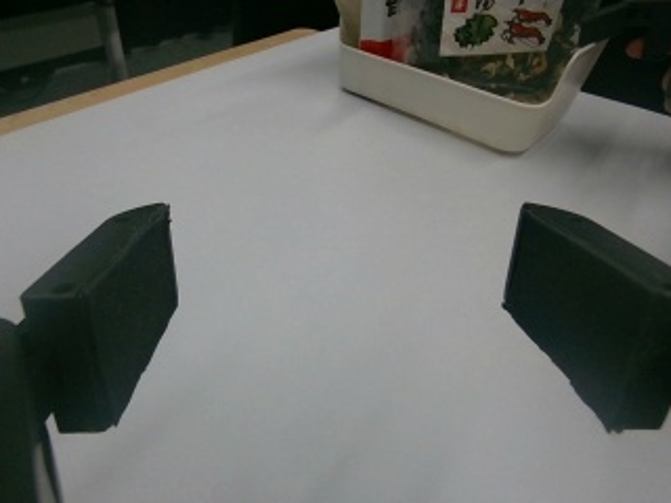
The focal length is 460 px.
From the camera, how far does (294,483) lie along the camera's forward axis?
188 mm

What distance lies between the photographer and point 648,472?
0.211 metres

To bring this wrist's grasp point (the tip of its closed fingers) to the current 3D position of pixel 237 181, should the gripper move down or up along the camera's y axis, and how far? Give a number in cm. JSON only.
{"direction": "up", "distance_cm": 5.0}

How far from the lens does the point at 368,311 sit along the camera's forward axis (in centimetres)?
26.4

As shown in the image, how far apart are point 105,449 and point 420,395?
0.146 metres

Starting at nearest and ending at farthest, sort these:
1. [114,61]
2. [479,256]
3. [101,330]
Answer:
[101,330] < [479,256] < [114,61]

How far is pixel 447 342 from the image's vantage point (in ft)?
0.832

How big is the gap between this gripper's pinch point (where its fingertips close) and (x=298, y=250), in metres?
0.191

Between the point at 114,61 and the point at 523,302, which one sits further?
the point at 114,61

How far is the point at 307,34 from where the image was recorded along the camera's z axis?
2.315ft

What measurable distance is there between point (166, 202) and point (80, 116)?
0.548ft

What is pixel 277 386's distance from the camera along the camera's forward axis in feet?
0.724

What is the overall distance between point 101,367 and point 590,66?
19.16 inches

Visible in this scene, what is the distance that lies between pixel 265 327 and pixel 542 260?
17.5 centimetres

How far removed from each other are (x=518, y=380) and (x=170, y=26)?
2.739m

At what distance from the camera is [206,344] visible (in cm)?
23.4

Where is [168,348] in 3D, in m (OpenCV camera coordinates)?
(-0.086, 0.050, 0.230)

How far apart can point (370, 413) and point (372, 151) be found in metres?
0.253

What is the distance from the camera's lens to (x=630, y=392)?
79 millimetres

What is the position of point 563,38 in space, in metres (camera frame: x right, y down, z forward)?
(0.207, -0.194, 0.423)

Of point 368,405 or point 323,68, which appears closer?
point 368,405

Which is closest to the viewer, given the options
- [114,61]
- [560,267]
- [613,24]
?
[560,267]

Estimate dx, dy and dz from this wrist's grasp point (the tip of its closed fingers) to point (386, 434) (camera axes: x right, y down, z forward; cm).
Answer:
(2.4, 8.8, 10.1)

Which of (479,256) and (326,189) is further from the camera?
(326,189)

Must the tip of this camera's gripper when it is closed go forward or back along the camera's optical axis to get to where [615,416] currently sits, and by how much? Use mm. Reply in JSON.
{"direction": "back", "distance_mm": 26}

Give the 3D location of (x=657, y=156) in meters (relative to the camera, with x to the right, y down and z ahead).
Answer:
(0.312, -0.093, 0.455)

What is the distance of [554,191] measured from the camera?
0.387 metres
